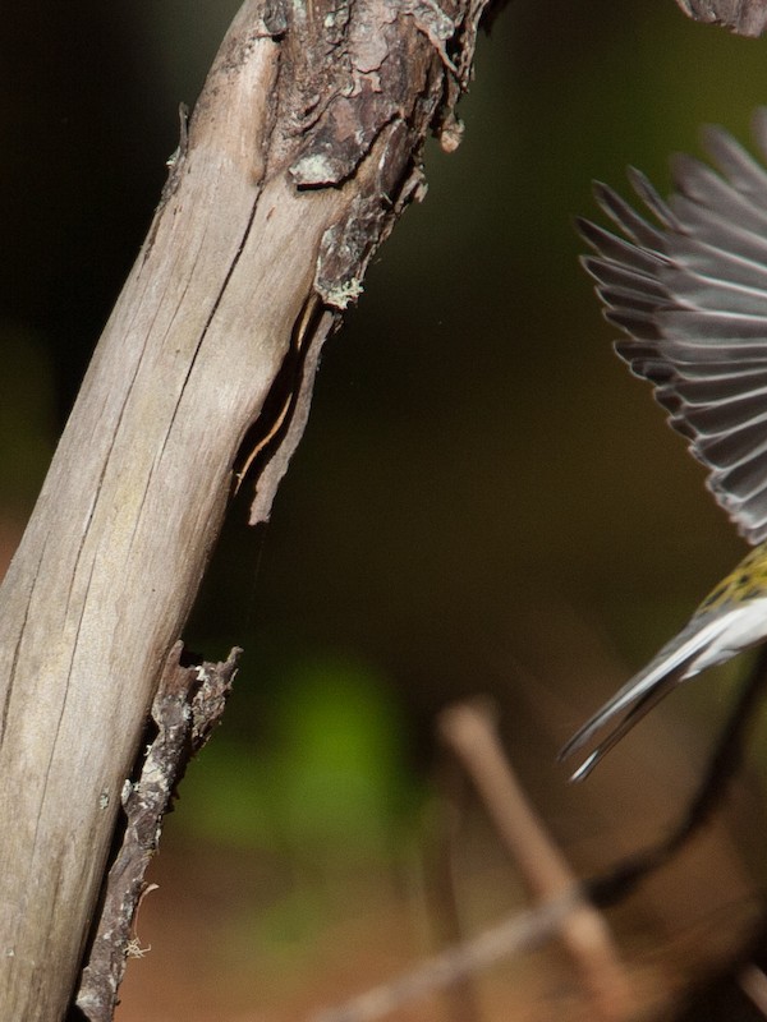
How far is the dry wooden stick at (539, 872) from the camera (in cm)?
391.5
